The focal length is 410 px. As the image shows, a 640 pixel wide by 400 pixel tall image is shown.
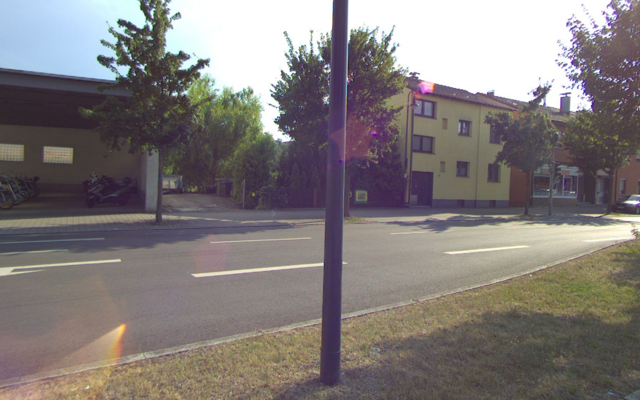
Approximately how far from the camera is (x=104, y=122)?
13.5 meters

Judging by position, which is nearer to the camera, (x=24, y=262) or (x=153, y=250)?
(x=24, y=262)

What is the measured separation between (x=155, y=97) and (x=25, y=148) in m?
23.3

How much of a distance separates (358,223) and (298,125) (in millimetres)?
4553

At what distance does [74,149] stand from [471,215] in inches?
1171

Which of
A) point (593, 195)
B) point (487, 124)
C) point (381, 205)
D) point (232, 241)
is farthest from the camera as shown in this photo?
point (593, 195)

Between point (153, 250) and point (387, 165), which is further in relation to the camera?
point (387, 165)

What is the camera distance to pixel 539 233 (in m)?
13.5

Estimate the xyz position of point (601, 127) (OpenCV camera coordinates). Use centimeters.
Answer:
(473, -118, 702)

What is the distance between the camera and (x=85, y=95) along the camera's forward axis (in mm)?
19026

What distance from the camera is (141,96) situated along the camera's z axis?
44.3 ft

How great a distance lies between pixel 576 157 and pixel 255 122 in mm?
23655

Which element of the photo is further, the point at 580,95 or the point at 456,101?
the point at 456,101

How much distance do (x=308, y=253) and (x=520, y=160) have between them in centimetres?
2013

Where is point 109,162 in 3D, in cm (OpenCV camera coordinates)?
(-1748, -299, 3295)

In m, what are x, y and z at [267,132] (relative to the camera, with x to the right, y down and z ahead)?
(-3.37, -4.13, 25.91)

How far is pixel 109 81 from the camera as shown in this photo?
16.3 meters

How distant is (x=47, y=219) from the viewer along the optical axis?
43.1 ft

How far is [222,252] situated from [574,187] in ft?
134

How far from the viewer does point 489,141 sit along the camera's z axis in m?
30.1

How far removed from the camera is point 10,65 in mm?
13982

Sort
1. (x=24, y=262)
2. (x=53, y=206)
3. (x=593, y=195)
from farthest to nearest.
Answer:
(x=593, y=195), (x=53, y=206), (x=24, y=262)

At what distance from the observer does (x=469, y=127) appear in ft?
94.5
